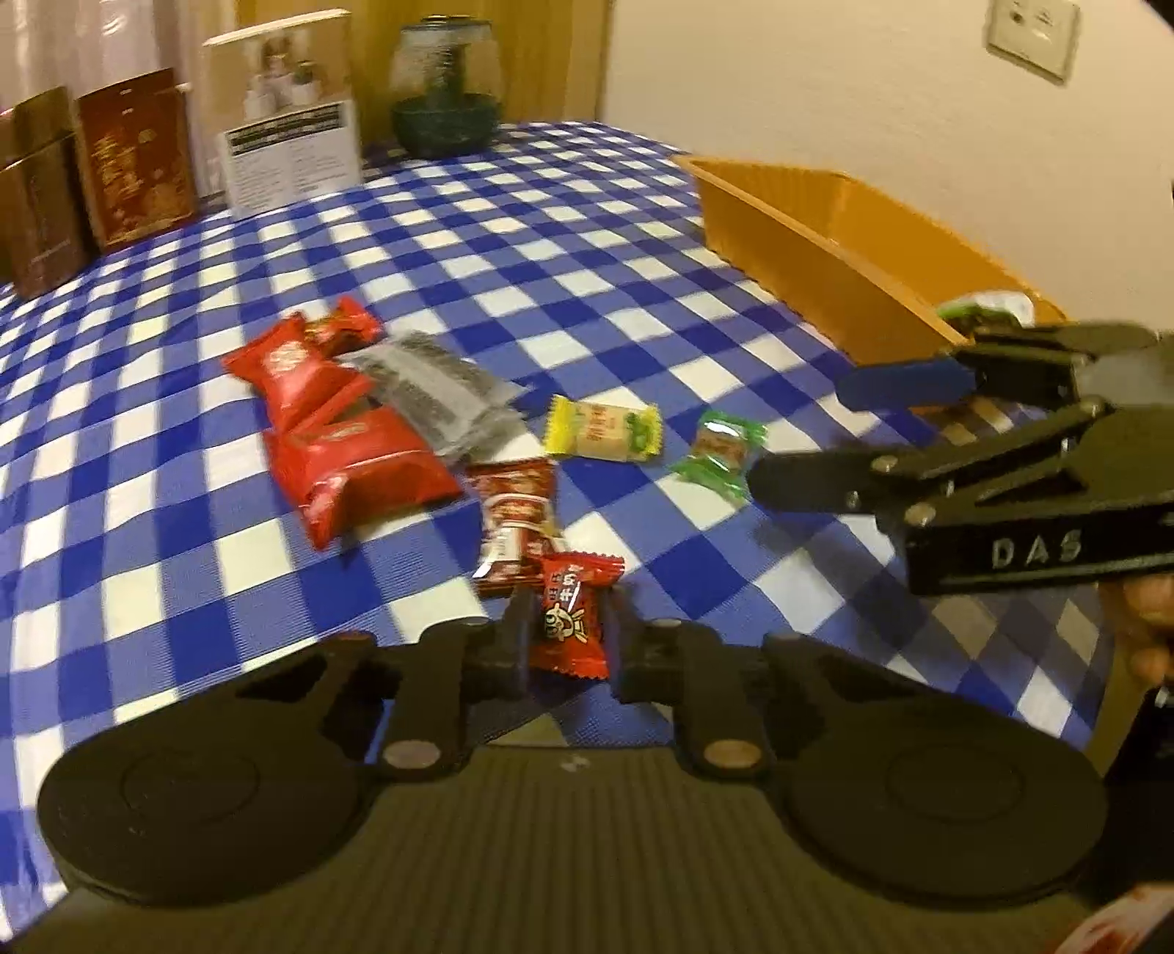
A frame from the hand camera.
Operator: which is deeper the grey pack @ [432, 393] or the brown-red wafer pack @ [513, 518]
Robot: The grey pack.
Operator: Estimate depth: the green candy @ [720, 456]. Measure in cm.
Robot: 21 centimeters.
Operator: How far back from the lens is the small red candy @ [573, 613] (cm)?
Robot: 15 centimeters.
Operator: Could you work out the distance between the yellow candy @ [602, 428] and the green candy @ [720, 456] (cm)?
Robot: 5 centimeters.
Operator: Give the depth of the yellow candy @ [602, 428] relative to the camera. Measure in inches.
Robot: 9 inches.
